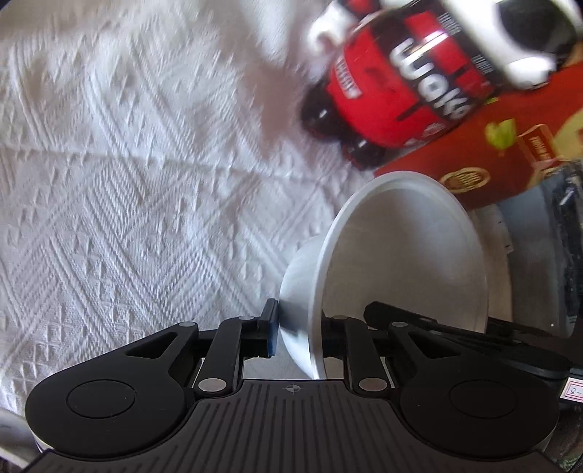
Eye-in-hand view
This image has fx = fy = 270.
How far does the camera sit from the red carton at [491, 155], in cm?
About 16.6 cm.

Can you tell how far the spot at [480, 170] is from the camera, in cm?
About 18.2 cm.

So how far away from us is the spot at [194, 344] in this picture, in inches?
About 3.3 in.

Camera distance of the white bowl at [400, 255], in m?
About 0.173 m.

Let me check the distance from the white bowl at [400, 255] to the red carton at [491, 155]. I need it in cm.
About 11.5 cm.

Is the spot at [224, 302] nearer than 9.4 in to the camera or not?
Yes.

